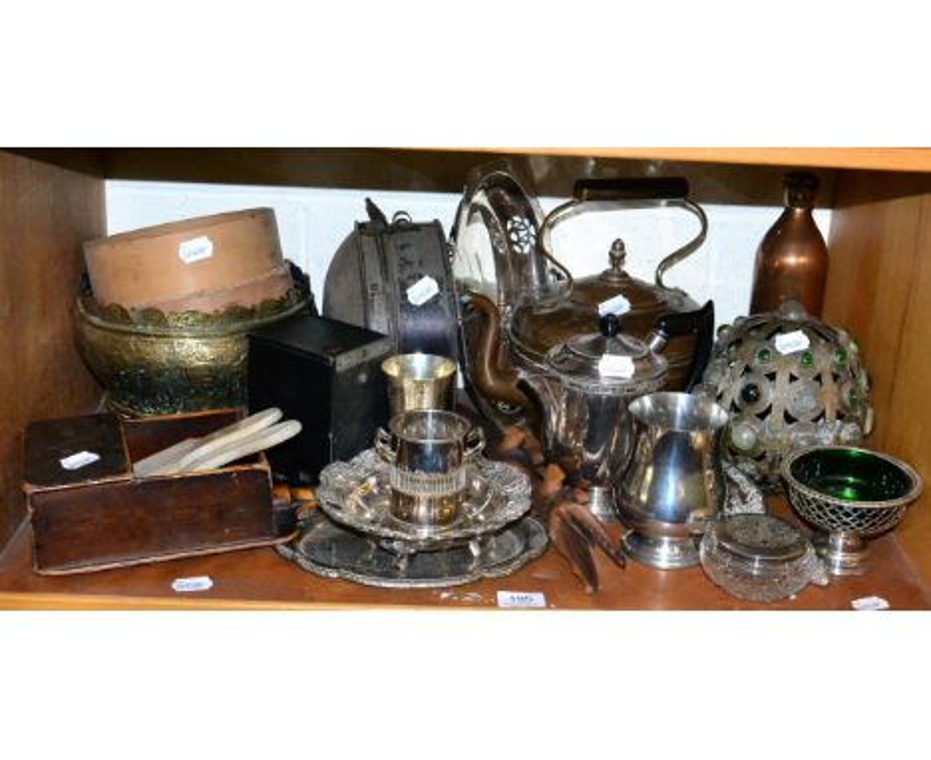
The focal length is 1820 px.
- length the embossed brass bowl located at (176, 351) please
- 0.7 feet
- What's the span of the scalloped silver tray located at (414, 568) along its longest direction?
- 0.8 feet
- Which is physically bigger? the silver water jug located at (673, 478) or the dark wooden box located at (140, 506)
- The dark wooden box
- Give the depth of the dark wooden box located at (140, 506) relative to the camera.
- 5.2 feet
